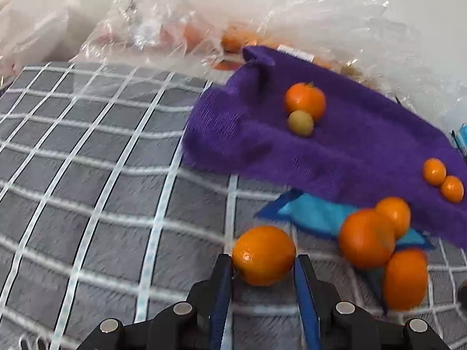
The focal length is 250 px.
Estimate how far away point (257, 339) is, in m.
0.108
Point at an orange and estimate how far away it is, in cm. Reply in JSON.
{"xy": [264, 255], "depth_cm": 10.8}
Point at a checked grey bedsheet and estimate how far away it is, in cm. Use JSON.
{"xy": [78, 181], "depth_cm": 13.0}
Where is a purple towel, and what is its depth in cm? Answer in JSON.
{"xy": [347, 145], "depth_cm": 24.1}
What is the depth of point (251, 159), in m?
0.167
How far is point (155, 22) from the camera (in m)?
0.224
